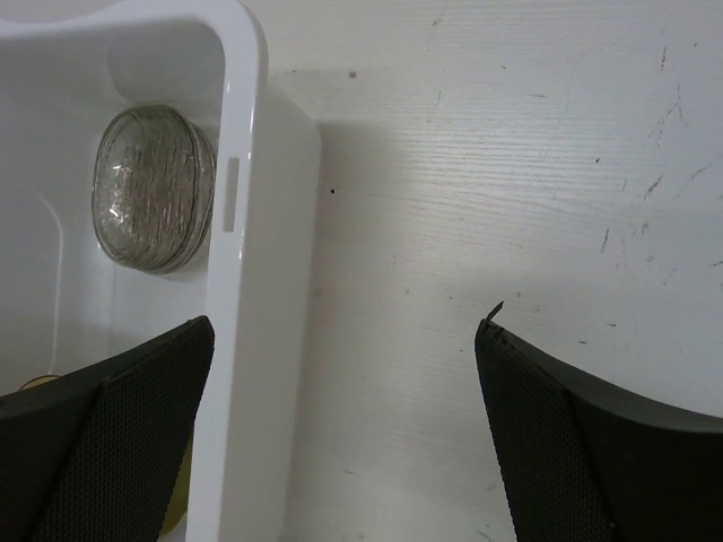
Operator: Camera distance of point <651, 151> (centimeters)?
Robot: 28 centimeters
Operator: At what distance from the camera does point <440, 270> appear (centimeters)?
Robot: 33 centimeters
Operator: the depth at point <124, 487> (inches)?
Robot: 4 inches
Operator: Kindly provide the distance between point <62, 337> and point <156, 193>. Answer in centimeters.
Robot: 18 centimeters
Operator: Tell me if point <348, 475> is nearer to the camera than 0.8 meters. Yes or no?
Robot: yes
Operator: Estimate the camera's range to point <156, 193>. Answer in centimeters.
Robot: 41 centimeters
